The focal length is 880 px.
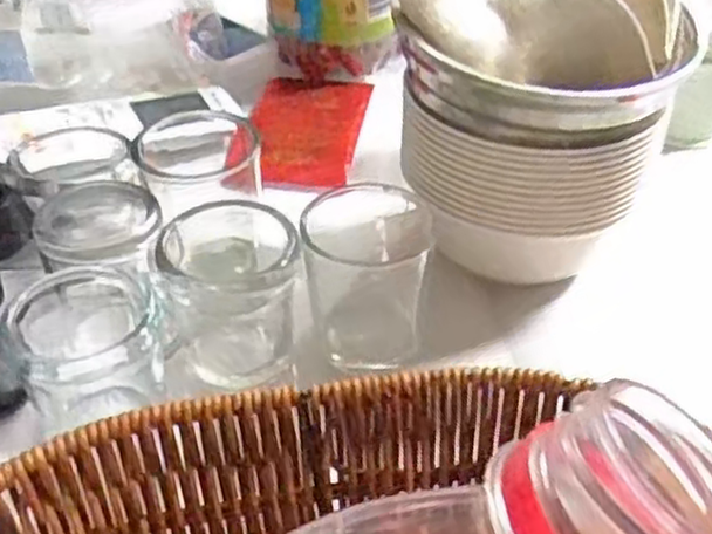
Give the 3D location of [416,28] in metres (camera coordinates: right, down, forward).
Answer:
(0.024, -0.095, 0.354)

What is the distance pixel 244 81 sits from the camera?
1.832ft

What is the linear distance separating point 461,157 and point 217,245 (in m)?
0.118

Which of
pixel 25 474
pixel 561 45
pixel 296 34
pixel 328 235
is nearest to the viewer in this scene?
pixel 25 474

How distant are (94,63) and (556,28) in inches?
14.07

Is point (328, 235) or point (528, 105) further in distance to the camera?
point (328, 235)

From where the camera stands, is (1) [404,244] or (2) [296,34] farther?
(2) [296,34]

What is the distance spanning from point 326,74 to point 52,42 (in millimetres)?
182

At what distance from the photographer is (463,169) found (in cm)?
38.7

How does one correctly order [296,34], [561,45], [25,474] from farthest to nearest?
[296,34] → [561,45] → [25,474]

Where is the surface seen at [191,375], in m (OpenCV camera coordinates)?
(-0.070, 0.046, 0.374)

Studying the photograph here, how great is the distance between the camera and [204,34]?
532mm

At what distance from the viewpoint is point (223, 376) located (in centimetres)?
37.4

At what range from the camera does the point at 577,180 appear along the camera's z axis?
1.208 feet

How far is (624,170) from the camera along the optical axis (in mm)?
366

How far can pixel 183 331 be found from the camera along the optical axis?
367 mm

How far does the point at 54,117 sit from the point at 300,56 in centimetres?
16.0

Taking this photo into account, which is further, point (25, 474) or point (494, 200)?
point (494, 200)

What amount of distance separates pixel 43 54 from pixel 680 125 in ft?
1.333

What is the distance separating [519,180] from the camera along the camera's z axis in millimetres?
378

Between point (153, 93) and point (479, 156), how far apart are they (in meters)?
0.239

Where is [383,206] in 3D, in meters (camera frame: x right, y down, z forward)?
(0.012, -0.026, 0.375)

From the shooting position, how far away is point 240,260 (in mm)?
415
